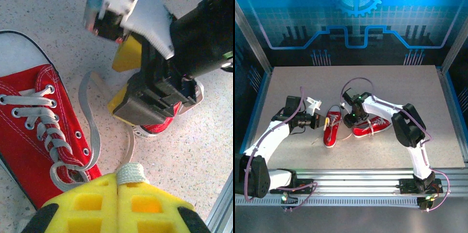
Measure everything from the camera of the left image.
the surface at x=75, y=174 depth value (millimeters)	163
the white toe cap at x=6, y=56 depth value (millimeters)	175
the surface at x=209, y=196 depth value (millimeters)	321
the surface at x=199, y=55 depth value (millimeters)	157
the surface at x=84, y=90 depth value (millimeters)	255
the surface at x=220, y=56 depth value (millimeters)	150
